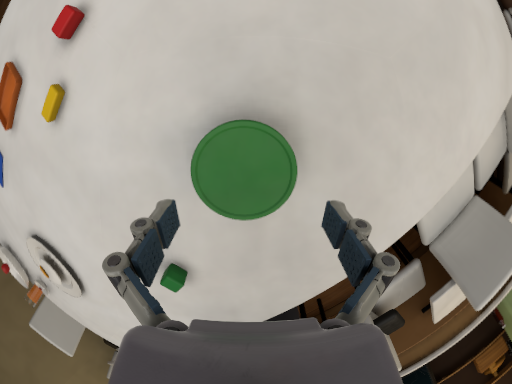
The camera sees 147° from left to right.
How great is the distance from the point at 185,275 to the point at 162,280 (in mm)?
44

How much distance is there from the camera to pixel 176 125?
0.225m

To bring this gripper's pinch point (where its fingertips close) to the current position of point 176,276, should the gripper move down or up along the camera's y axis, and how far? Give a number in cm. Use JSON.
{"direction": "down", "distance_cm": 13.4}

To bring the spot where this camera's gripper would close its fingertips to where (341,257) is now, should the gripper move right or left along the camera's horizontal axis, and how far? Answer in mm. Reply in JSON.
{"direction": "right", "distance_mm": 55}

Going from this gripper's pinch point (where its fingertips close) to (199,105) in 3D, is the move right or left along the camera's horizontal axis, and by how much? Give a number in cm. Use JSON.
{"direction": "left", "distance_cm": 6.4}

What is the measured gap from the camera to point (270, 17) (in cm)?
16.8

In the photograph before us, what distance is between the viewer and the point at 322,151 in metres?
0.245

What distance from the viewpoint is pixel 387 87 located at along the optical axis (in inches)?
8.00

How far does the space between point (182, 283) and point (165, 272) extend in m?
0.039

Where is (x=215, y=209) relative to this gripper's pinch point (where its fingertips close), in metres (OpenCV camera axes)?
(-0.039, 0.003, 0.065)

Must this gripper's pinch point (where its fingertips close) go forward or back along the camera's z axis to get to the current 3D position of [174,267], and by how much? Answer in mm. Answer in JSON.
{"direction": "forward", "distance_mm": 183}

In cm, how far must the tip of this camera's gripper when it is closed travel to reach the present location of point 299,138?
14.0

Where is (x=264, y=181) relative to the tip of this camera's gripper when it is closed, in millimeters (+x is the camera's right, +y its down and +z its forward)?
(12, -25, 55)

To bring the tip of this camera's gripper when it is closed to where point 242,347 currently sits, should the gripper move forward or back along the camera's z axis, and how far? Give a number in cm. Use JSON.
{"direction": "back", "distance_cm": 10.1}

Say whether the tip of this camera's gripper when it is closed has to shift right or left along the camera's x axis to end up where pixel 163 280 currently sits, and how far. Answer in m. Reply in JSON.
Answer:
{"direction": "left", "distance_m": 0.160}

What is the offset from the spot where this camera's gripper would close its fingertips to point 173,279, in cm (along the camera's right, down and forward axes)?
(-14.0, 13.7, 16.3)

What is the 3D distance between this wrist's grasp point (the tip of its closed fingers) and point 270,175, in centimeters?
6.3

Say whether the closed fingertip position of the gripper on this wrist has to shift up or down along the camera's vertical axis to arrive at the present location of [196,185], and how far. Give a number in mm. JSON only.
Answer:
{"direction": "up", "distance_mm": 22}

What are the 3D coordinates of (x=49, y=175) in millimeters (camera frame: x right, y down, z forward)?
(-410, -33, 241)

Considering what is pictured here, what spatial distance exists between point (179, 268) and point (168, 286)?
0.041 m
